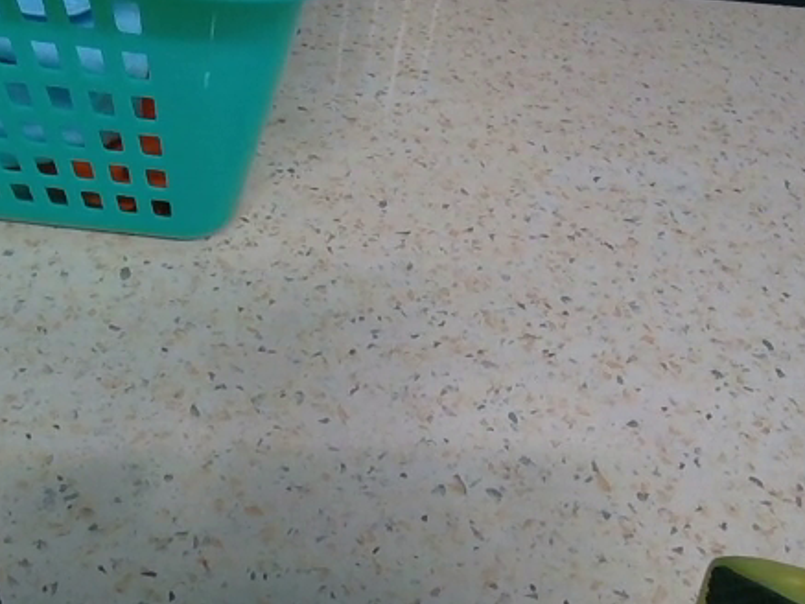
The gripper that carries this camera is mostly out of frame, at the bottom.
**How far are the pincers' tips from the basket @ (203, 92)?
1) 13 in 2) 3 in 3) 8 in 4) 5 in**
4

